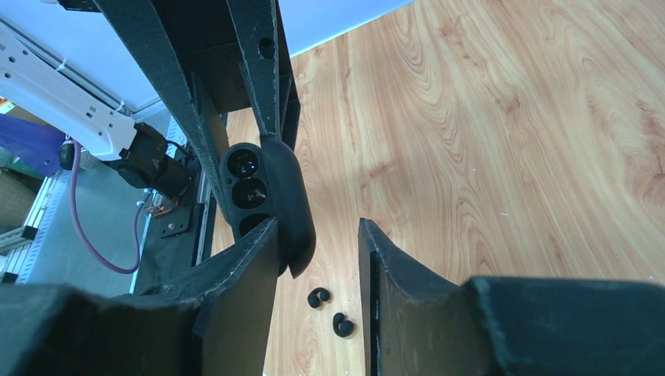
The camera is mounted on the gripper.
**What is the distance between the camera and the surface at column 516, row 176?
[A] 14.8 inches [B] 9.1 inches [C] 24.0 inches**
A

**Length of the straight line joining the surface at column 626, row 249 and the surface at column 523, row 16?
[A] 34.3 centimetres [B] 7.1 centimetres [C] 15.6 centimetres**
A

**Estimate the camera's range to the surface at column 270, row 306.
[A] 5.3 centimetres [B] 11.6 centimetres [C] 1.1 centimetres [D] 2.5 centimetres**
B

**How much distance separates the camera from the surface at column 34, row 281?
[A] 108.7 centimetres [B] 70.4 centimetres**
B

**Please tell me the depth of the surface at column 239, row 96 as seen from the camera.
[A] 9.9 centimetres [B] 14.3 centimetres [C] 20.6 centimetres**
C

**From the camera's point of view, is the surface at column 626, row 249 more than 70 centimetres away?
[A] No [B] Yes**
A

